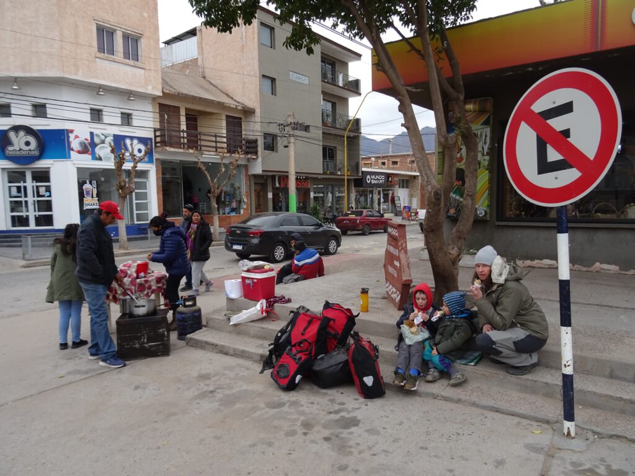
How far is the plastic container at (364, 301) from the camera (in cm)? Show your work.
Edge pixels: (364, 287), (364, 312)
Physical size ≈ 33.4 cm
Apparent size = 312 − 287 = 25 px
Focal length ≈ 430 px
Distance = focal length × physical size ÷ apparent size = 430 × 33.4 ÷ 25 = 574.5 cm
